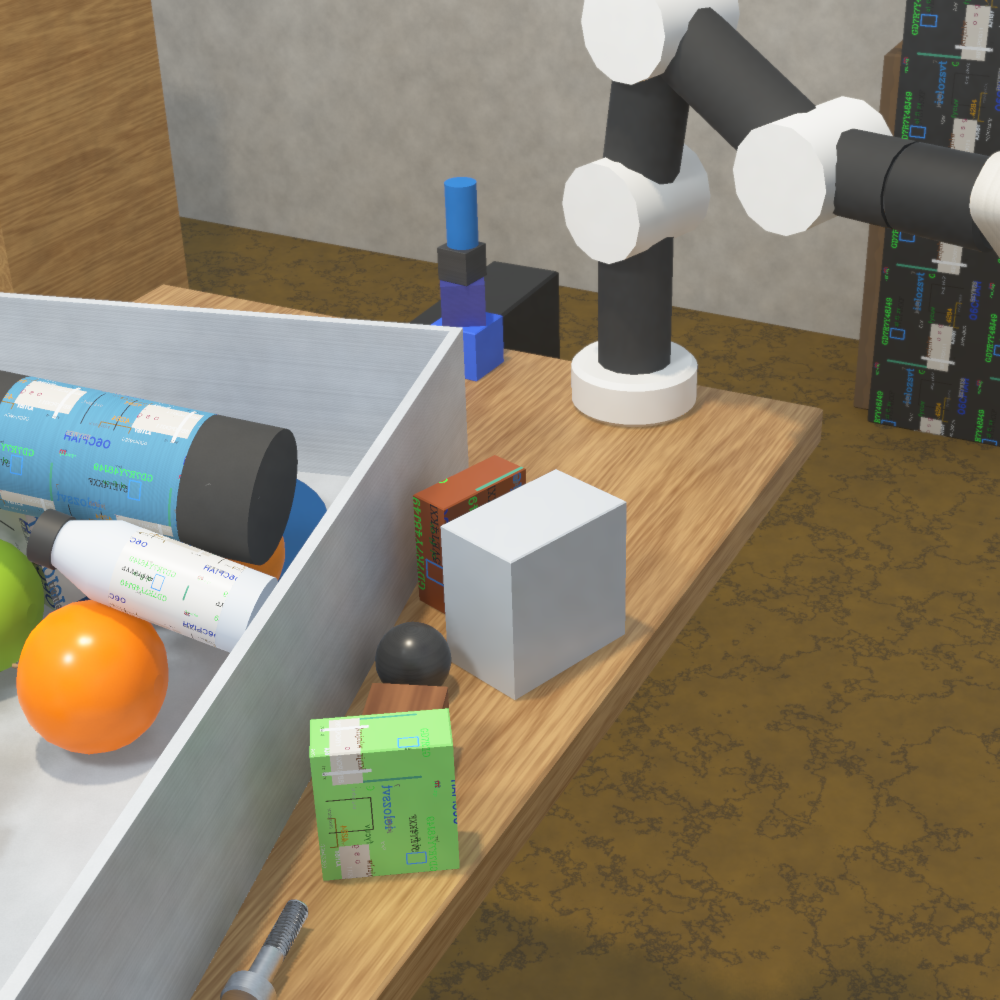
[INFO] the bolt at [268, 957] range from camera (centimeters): 72.6
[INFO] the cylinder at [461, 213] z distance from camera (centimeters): 122.8
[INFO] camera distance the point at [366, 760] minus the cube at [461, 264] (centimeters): -48.5
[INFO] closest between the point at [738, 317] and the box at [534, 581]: box at [534, 581]
